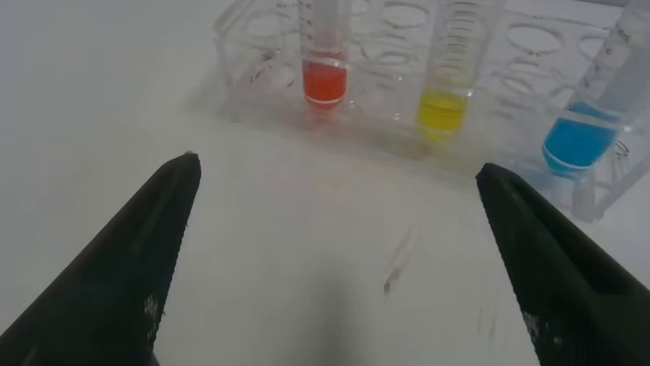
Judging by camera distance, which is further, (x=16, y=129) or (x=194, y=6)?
(x=194, y=6)

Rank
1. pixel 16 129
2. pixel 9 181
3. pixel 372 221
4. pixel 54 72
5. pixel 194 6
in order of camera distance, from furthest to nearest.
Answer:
pixel 194 6 > pixel 54 72 > pixel 16 129 > pixel 9 181 > pixel 372 221

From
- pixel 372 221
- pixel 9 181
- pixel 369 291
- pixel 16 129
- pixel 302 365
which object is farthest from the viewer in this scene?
pixel 16 129

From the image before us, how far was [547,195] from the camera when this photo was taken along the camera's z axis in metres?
0.232

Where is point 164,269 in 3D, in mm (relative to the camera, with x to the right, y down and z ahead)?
(-40, 22, 92)

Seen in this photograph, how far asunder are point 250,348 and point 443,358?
95mm

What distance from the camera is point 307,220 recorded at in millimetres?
232

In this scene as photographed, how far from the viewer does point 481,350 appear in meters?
0.182

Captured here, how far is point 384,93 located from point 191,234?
161 mm

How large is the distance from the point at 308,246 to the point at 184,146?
0.408 feet

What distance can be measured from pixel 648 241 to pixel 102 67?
42.4cm

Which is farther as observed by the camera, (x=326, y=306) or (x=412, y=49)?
(x=412, y=49)

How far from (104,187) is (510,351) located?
10.34 inches

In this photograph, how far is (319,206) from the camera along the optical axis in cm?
23.7

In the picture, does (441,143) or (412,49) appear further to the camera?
(412,49)

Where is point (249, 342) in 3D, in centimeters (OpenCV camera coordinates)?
(-3.9, 8.2, 19.0)

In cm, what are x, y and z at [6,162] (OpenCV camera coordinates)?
(-23.7, -1.5, 26.6)

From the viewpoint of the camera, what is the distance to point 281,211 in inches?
9.33

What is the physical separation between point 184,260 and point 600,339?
0.654 feet

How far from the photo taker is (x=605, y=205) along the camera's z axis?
0.231m

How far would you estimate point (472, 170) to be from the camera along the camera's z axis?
0.799ft

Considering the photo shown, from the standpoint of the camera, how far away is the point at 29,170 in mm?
261

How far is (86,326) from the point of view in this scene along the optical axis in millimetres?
65
